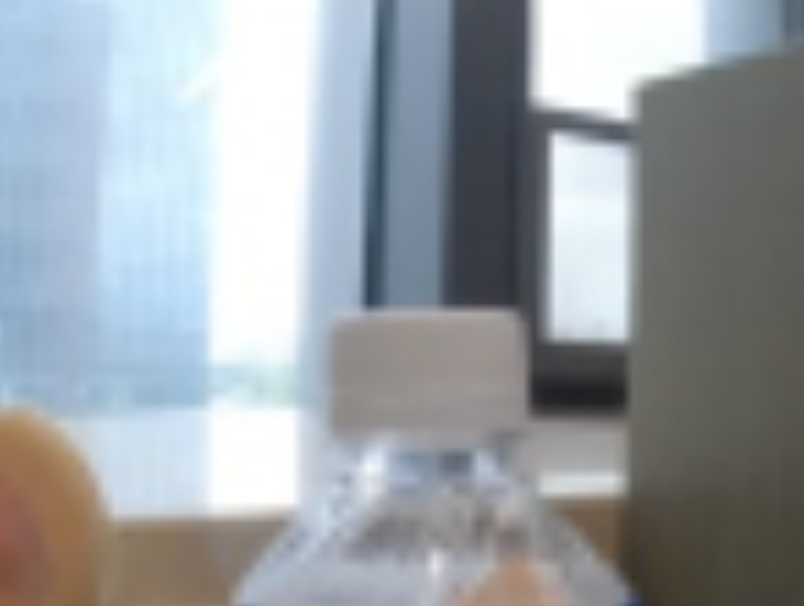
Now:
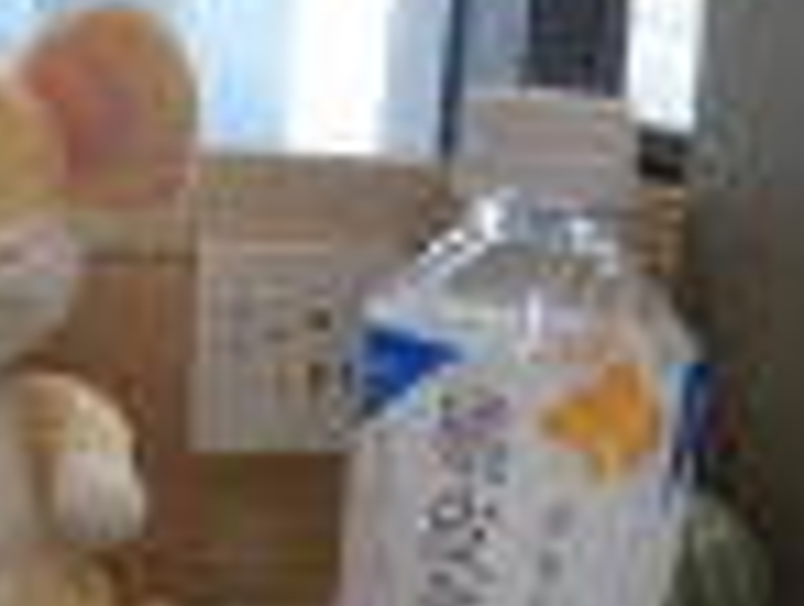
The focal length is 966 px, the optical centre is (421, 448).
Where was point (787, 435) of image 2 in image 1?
out of view
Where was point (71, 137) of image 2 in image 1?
out of view
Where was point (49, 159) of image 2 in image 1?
out of view
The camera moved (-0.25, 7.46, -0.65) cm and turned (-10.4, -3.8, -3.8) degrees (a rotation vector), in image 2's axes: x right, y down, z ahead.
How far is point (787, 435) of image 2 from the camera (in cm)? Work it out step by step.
In image 1: out of view, so can't triangulate
Estimated depth: about 39.4 cm
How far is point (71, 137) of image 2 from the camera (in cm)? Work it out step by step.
In image 1: out of view, so can't triangulate
Estimated depth: about 28.3 cm
